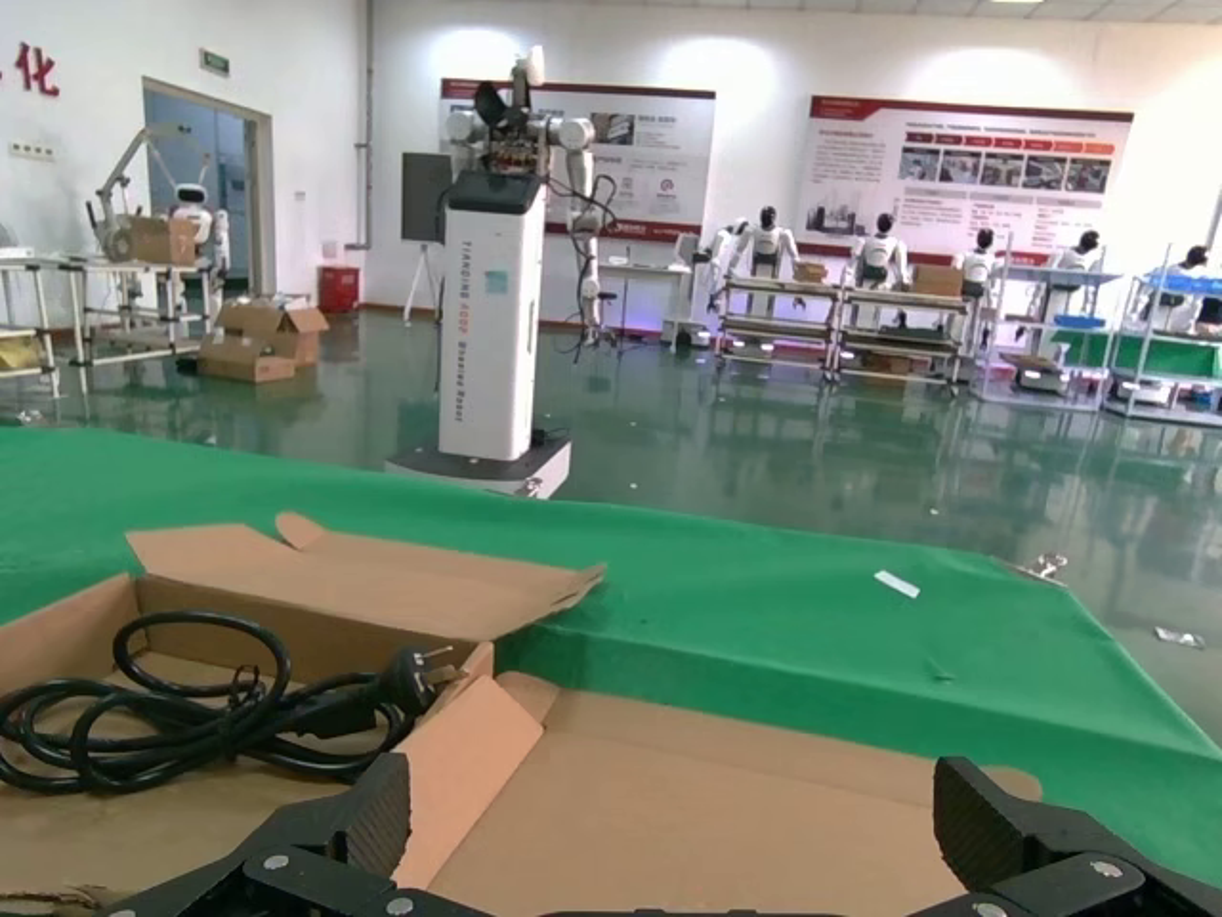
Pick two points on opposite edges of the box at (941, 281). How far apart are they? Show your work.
True size ~ 33.9 cm
Edges: (914, 278), (960, 283)
Apparent size = sqrt((960 - 914)**2 + (283 - 278)**2) = 46 px
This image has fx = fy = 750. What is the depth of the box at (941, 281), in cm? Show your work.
Depth = focal length * true size / apparent size = 750 * 33.9 / 46 = 552.7 cm
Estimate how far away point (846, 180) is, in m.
6.201
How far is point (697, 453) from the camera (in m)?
3.908
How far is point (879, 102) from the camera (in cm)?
600.2
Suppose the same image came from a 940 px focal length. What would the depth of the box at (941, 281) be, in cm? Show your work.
Depth = focal length * true size / apparent size = 940 * 33.9 / 46 = 692.7 cm
